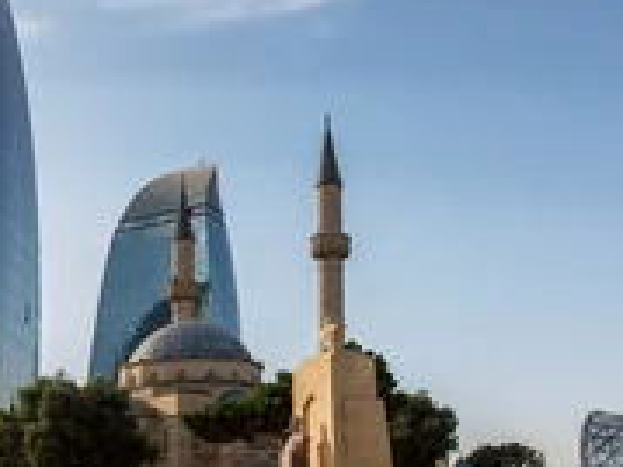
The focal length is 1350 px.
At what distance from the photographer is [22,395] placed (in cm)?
6866

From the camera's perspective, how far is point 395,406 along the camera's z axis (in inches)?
2806

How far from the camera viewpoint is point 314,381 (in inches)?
1741

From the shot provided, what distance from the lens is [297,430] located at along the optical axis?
1783 inches

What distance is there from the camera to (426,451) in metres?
69.4

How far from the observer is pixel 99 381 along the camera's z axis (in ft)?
233

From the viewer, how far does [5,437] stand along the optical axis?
221 ft

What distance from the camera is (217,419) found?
7858cm

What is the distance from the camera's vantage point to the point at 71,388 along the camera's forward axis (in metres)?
68.3
